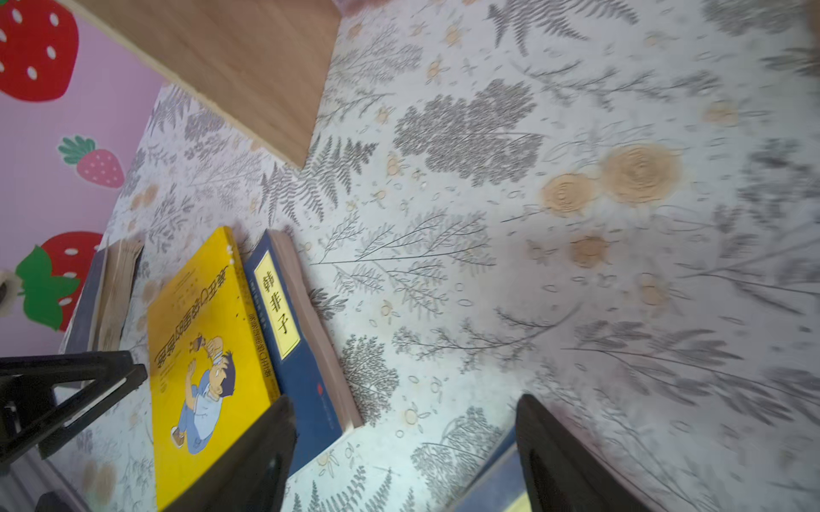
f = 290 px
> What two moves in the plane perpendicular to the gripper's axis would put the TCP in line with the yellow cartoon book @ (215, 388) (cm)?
Move 16.6 centimetres left and 12.9 centimetres down.
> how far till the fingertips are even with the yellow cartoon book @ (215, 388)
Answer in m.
I'd say 0.115 metres.
